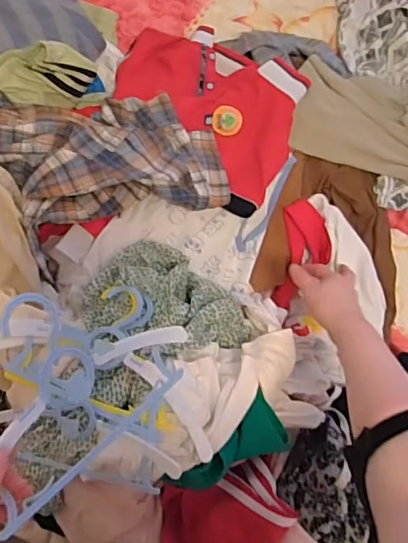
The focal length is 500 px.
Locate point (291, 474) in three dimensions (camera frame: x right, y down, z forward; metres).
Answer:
(0.112, 0.265, 0.694)

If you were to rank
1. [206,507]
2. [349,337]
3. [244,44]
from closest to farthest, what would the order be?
[349,337]
[206,507]
[244,44]

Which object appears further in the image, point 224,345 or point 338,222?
point 338,222

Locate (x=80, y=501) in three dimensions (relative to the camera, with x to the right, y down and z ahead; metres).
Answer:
(-0.179, 0.328, 0.733)

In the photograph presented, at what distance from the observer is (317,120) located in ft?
2.741

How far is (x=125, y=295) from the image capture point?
2.283 feet

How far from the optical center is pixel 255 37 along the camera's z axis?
0.798 m

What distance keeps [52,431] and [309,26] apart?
0.775 m

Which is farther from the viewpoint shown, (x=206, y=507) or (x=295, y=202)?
(x=295, y=202)

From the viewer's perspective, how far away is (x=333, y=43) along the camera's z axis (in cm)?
87.2

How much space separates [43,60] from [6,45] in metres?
0.055

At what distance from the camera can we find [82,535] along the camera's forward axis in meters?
0.734

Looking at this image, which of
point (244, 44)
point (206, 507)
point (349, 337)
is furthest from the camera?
point (244, 44)

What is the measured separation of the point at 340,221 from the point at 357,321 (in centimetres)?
29.1

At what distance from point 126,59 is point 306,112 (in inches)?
12.18

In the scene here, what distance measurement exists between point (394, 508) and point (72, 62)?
64.7 centimetres

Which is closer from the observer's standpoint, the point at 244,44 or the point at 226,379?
the point at 226,379

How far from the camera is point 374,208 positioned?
2.742ft

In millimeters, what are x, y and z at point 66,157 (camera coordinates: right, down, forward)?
(-197, -164, 696)

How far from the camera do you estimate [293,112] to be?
795mm

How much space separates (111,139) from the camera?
2.301 ft

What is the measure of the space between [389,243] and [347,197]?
3.98 inches

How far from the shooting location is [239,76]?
79.7cm
